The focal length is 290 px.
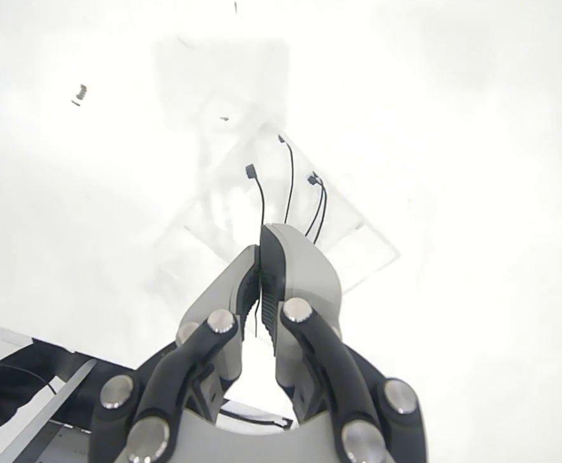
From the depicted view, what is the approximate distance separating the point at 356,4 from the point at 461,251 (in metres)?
0.151

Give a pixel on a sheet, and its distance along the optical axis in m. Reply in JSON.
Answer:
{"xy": [290, 177], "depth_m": 0.166}

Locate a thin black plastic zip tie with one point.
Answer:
(263,203)

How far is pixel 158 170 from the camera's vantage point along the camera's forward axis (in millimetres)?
163

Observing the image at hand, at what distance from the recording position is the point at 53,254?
0.186 metres

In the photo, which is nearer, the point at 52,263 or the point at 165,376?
the point at 165,376

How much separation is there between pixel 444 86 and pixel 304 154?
0.241 ft

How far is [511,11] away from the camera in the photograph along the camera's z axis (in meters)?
0.136

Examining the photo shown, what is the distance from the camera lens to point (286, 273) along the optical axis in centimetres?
10.1

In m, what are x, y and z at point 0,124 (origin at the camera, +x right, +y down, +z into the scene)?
(-0.158, -0.060, 0.148)

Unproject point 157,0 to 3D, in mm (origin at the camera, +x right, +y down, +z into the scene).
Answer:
(-57, -105, 129)

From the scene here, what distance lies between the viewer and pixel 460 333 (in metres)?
0.222

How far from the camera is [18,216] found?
6.80 inches

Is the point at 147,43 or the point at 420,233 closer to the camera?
the point at 147,43

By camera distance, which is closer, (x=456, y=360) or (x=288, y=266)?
(x=288, y=266)

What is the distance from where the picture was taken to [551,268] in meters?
0.197

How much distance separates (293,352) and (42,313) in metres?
0.234

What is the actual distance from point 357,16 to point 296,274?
12.1 cm

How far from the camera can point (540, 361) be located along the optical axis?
23.5 cm
